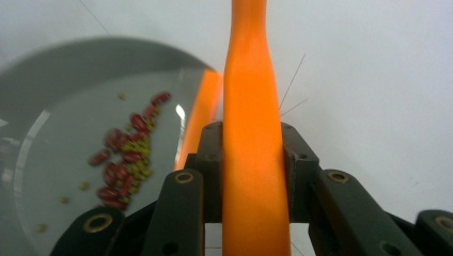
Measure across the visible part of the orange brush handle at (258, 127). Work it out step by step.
Real span ≈ 2.2 cm
Edge pixels: (224, 129), (280, 127)
Span in the image = sqrt((280 - 224)^2 + (129 - 127)^2) = 56 px
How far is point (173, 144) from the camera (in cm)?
17.0
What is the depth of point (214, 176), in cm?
7.8
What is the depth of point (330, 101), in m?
0.18
